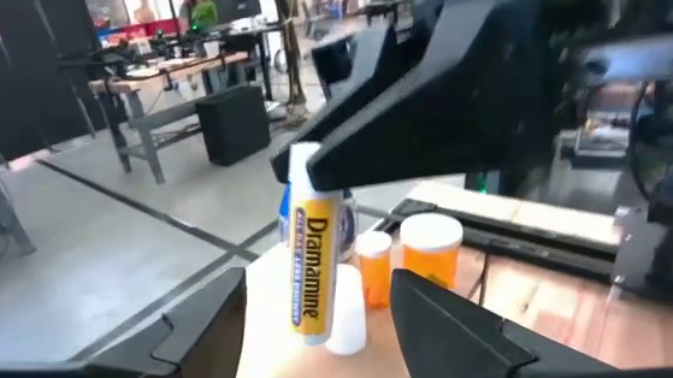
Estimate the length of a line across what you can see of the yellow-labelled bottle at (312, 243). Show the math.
True span ≈ 1.9 cm
Endpoints: (289, 243), (337, 243)
Span in the image = 337 − 289 = 48 px
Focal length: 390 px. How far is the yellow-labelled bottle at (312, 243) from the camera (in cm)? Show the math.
Distance = focal length × true span ÷ span in the image = 390 × 1.9 ÷ 48 = 15.4 cm
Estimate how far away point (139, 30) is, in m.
4.022
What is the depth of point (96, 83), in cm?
323.9
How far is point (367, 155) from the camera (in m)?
0.137
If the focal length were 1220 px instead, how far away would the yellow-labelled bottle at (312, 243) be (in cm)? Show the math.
Distance = focal length × true span ÷ span in the image = 1220 × 1.9 ÷ 48 = 48.3 cm
